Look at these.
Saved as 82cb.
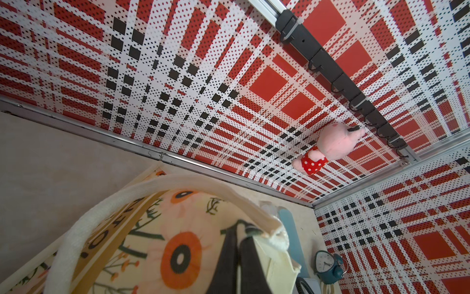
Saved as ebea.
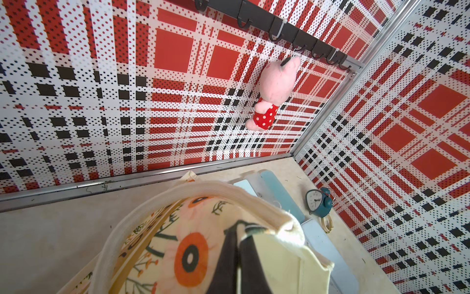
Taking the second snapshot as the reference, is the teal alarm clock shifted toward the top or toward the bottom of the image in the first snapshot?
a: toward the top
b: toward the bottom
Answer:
b
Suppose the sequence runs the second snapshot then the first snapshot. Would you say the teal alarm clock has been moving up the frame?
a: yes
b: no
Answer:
b
